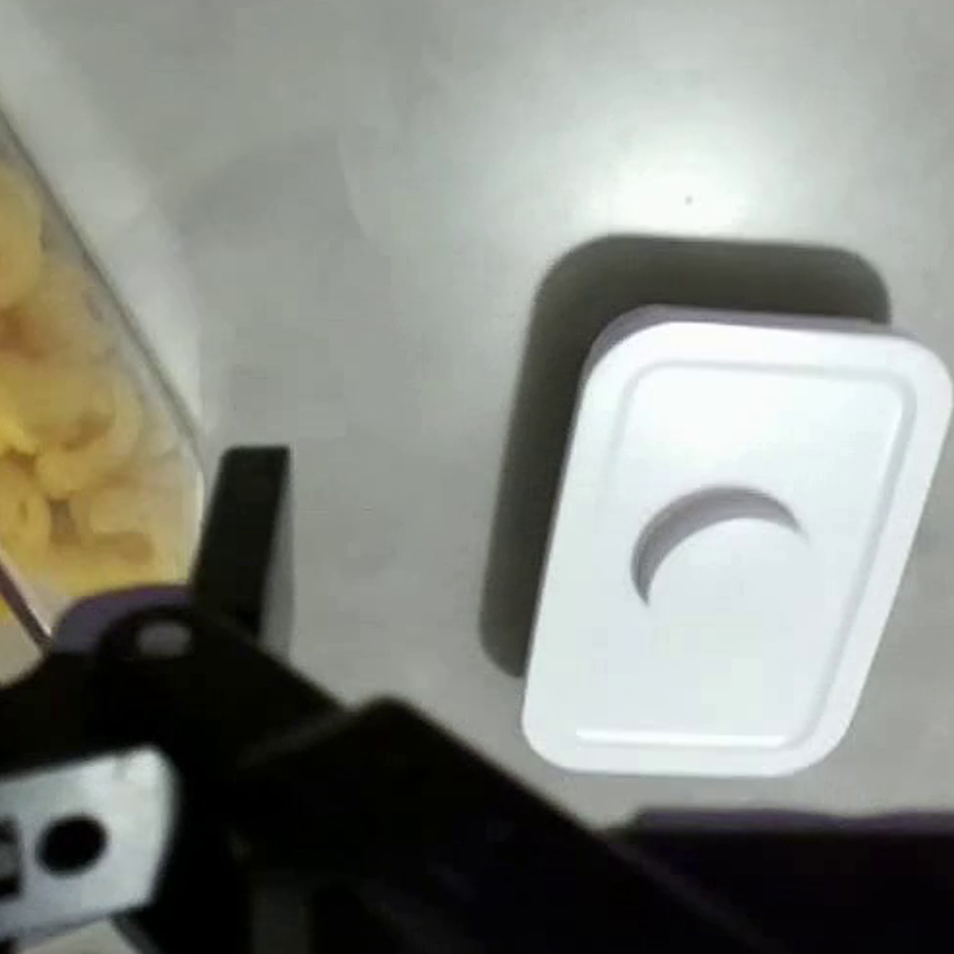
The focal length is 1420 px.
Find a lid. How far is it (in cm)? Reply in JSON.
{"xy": [761, 422], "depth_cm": 39.6}
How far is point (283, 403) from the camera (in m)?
0.42
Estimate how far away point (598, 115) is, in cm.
38.5
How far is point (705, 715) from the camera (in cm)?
44.8
